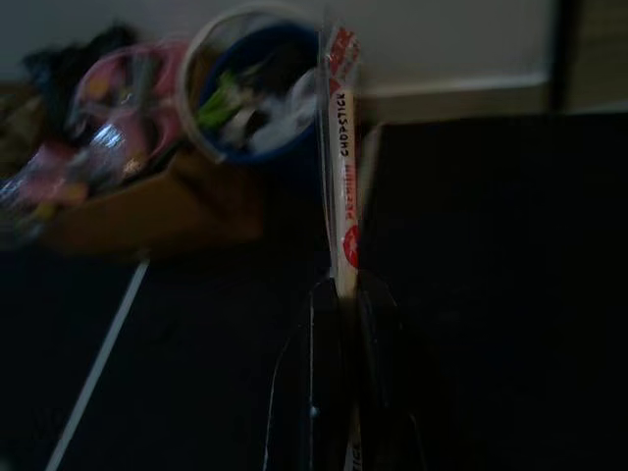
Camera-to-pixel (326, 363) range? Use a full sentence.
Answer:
From the lens, pixel (326, 363) is about 2.7 in away.
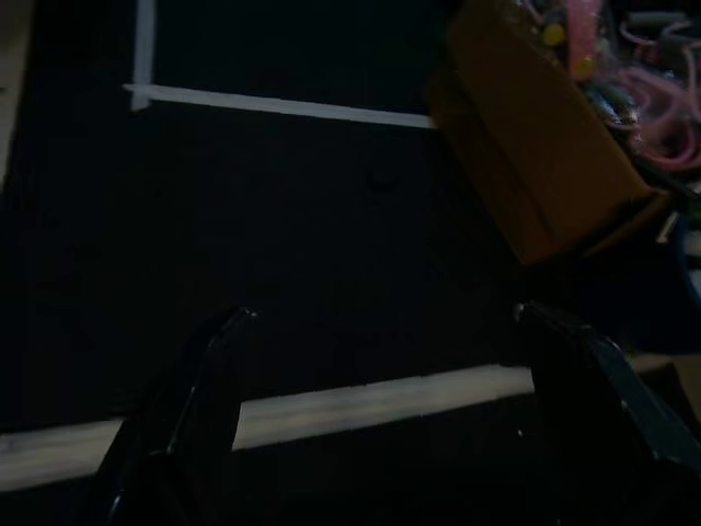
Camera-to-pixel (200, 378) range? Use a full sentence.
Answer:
From the lens, pixel (200, 378) is about 3.0 in away.
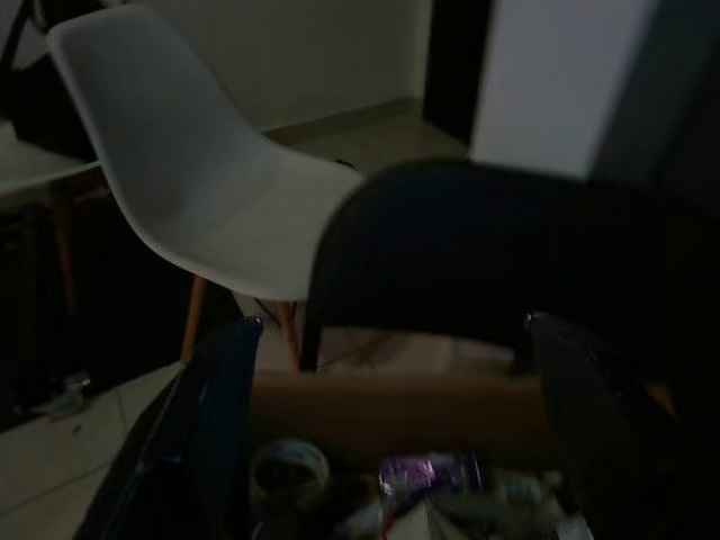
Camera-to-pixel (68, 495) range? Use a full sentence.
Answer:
From the lens, pixel (68, 495) is about 34.7 in away.
